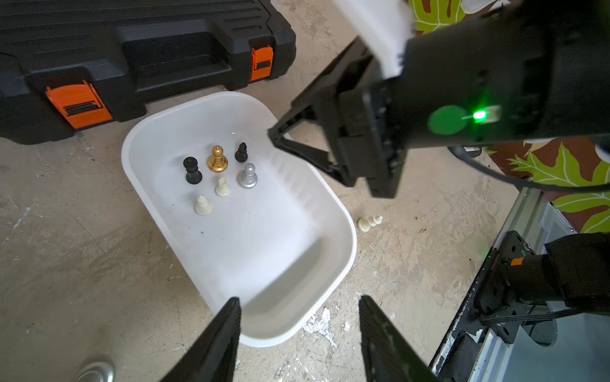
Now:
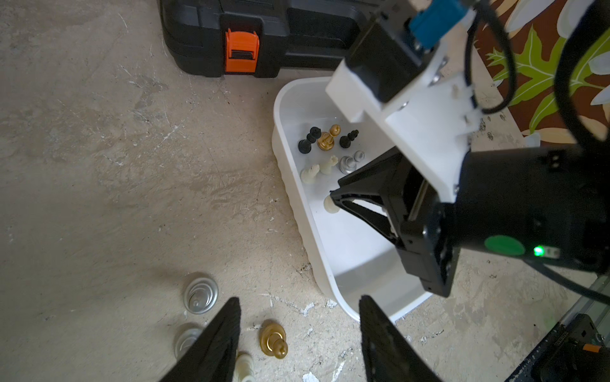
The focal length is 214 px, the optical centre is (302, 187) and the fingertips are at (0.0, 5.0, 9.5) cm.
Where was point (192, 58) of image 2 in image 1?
[17, 130]
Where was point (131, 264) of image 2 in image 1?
out of view
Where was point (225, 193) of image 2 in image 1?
[107, 259]
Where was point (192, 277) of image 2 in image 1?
[80, 367]
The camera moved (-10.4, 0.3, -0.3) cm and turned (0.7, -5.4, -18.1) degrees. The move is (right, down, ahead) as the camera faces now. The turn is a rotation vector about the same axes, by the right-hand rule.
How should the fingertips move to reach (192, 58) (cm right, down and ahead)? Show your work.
Same point in image 1: (17, 130)
Lens distortion: small
Corrected for the turn = (17, 130) rotated by (-0.7, 5.4, 18.1) degrees = (94, 65)
Parallax in x = 94 − 192 = -98 px
Pixels from centre = 94 − 302 = -208 px
Depth = (focal length × move right − pixels from centre × move ahead) ÷ parallax = (214 × (-10.4) − (-208) × (-0.3)) ÷ (-98) = (-2225.6 − 62.4) ÷ (-98) = -2288 ÷ (-98) = 23.3 cm
Right of the camera ≈ -12.0 cm
Down from the camera ≈ -13.1 cm
Offset = (right, down, depth) − fingertips = (-12.0, -13.1, 23.3) − (0.0, 5.0, 9.5) = (-12.0, -18.1, 13.8) cm
If I closed now, would that point be between the fingertips? no
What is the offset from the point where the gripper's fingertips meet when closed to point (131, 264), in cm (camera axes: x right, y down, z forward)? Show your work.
Same point in image 1: out of view, so can't triangulate
Depth by eye ≈ 19.2 cm
Right of the camera ≈ -15.4 cm
Down from the camera ≈ 6.4 cm
Offset = (right, down, depth) − fingertips = (-15.4, 6.4, 19.2) − (0.0, 5.0, 9.5) = (-15.4, 1.4, 9.7) cm
If I closed now, would that point be between the fingertips? no
